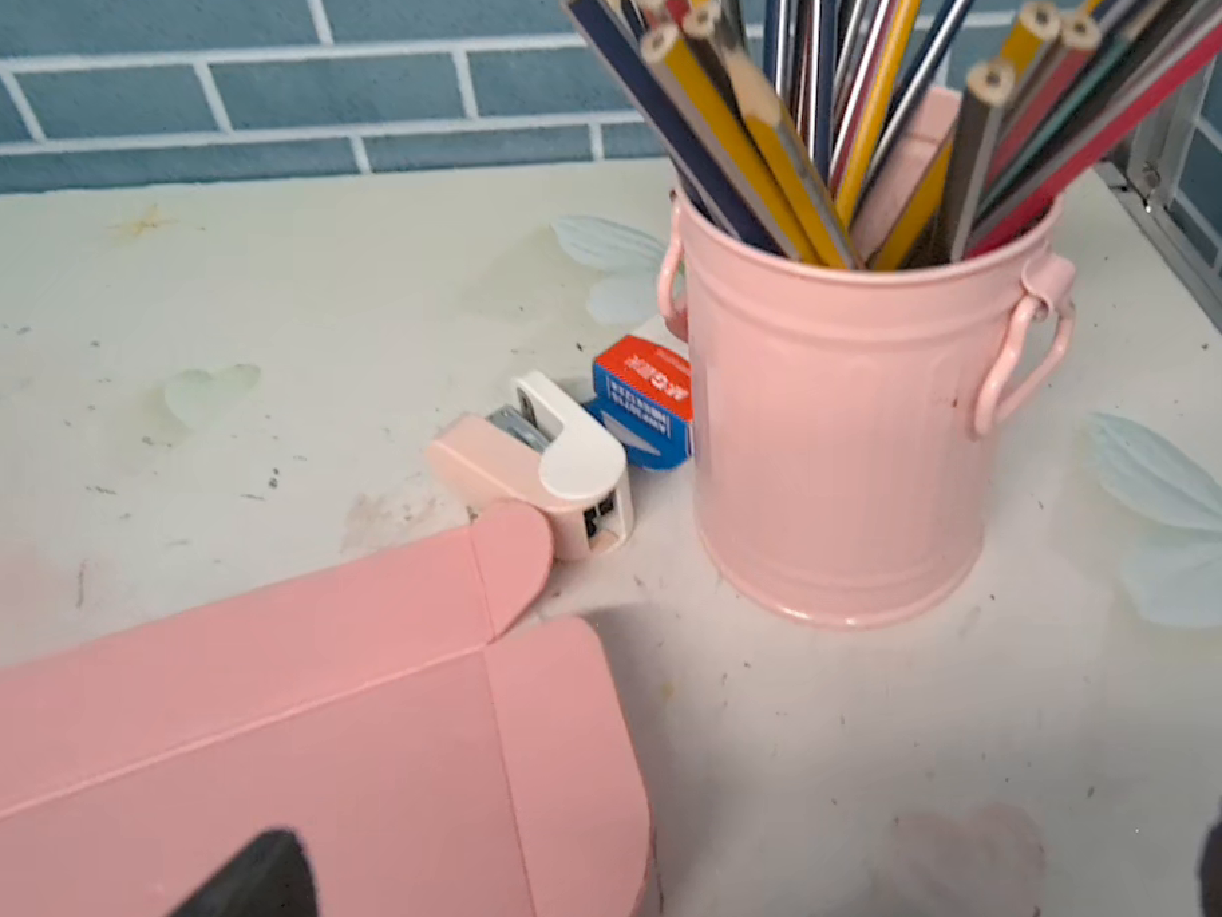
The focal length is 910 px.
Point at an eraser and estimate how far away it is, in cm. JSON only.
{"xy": [644, 399], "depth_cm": 30.9}
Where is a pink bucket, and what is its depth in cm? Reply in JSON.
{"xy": [842, 427], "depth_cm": 21.6}
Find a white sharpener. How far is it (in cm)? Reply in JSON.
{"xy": [552, 475], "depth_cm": 27.1}
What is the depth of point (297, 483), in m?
0.31
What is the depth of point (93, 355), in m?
0.36
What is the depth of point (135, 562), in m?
0.28
